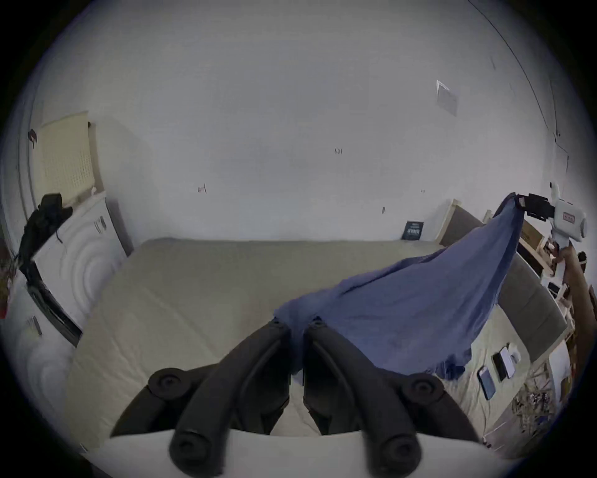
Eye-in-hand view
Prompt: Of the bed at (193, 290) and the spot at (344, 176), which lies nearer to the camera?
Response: The bed at (193, 290)

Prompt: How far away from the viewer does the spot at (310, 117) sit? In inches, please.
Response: 25.3 inches

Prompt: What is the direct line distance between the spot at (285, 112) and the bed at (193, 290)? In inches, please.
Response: 32.1 inches

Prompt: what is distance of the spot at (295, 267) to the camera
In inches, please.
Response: 30.2 inches

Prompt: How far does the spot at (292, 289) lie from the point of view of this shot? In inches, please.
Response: 25.7 inches

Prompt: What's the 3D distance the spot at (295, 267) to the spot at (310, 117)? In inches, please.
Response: 26.1 inches

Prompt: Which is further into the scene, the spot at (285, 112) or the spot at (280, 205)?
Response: The spot at (280, 205)

